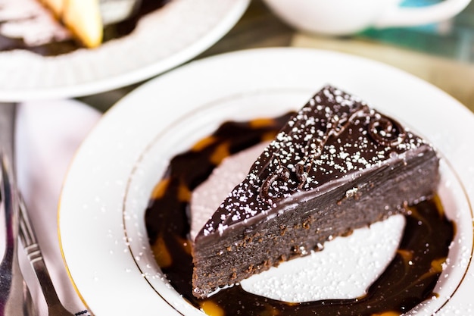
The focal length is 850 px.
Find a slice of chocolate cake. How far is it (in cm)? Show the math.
Position in the image: (313, 189)
Opposite edges: (193, 273), (406, 129)
Size in pixels = √((406 - 193)² + (273 - 129)²) = 257 px
Actual size ≈ 10.0 cm
Distance = focal length · actual size / size in pixels = 850 · 10.0 / 257 = 33.1 cm
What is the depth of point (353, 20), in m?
0.403
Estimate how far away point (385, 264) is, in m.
0.323
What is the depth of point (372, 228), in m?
0.343
